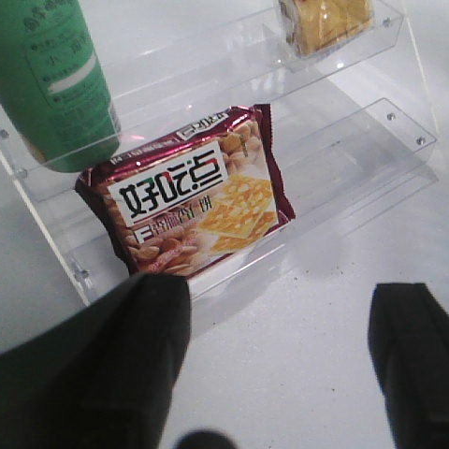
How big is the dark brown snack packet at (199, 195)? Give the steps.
Actual size ~ 13.6 cm
Edge pixels: (110, 235), (275, 162)
Apparent size = sqrt((275 - 110)**2 + (235 - 162)**2) = 180 px
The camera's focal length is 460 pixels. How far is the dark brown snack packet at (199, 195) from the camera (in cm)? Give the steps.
Distance from the camera = focal length * actual size / apparent size = 460 * 13.6 / 180 = 34.8 cm
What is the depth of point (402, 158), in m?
0.48
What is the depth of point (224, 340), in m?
0.36
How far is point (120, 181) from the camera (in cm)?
29.8
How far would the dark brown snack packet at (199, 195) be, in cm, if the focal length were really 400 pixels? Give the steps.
Distance from the camera = focal length * actual size / apparent size = 400 * 13.6 / 180 = 30.2 cm
